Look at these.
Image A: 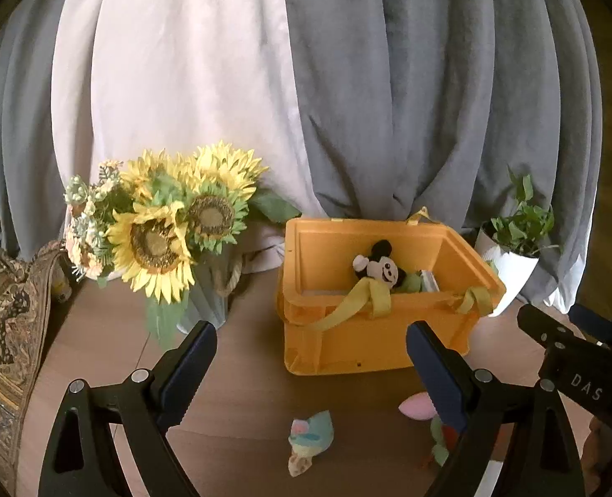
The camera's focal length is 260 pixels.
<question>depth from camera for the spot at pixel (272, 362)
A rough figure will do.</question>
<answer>33 cm.</answer>
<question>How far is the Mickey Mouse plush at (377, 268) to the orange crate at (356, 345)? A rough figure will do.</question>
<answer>13 cm.</answer>
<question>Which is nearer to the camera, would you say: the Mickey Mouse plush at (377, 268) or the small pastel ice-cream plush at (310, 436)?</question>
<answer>The small pastel ice-cream plush.</answer>
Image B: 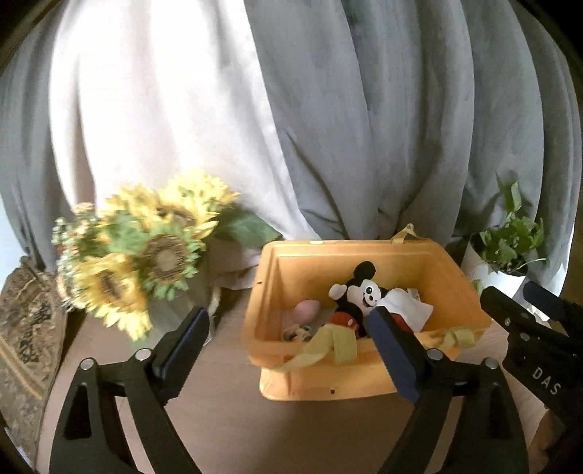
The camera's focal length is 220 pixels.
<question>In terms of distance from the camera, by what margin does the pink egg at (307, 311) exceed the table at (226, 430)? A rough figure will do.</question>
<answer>15 cm.</answer>
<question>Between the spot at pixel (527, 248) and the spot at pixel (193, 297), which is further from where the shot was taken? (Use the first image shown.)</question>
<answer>The spot at pixel (527, 248).</answer>
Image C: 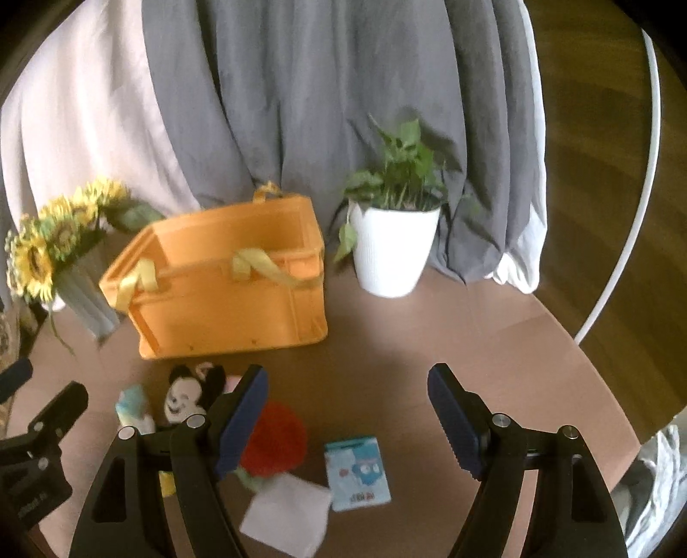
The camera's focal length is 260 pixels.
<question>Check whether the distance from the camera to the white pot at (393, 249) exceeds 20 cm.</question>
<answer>Yes.</answer>
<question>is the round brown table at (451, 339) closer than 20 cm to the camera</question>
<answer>No.</answer>
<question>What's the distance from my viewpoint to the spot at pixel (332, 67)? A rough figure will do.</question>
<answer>28 cm.</answer>
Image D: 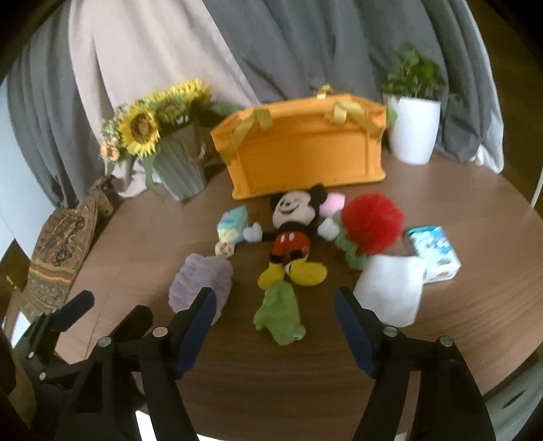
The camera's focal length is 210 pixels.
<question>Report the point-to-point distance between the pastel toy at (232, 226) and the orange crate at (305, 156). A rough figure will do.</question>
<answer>16 cm.</answer>
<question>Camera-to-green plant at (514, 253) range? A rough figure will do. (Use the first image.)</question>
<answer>32 cm.</answer>
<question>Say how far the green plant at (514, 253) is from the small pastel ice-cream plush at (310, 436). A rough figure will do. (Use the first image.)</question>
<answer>40 cm.</answer>
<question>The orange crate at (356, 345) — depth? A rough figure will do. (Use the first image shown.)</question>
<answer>29 cm.</answer>
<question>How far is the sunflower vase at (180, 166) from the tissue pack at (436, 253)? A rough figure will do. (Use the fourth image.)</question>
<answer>47 cm.</answer>
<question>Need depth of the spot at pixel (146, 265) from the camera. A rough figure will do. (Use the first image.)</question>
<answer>21 cm.</answer>
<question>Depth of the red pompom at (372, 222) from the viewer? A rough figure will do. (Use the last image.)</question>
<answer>20 cm.</answer>
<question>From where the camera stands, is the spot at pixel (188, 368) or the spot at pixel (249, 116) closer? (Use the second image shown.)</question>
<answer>The spot at pixel (188, 368).</answer>
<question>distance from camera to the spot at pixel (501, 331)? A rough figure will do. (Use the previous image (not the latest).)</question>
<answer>37 cm.</answer>
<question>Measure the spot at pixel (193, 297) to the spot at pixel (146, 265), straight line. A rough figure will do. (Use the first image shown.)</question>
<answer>10 cm.</answer>
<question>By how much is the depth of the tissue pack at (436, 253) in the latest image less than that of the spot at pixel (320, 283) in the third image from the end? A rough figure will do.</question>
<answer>17 cm.</answer>
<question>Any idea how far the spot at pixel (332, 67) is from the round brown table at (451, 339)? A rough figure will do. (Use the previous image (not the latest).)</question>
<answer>44 cm.</answer>
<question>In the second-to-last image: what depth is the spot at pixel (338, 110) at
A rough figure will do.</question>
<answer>34 cm.</answer>
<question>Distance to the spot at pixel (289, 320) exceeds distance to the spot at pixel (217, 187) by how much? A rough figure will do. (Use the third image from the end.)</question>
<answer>11 cm.</answer>
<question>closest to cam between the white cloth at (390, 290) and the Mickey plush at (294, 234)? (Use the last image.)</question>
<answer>The white cloth.</answer>
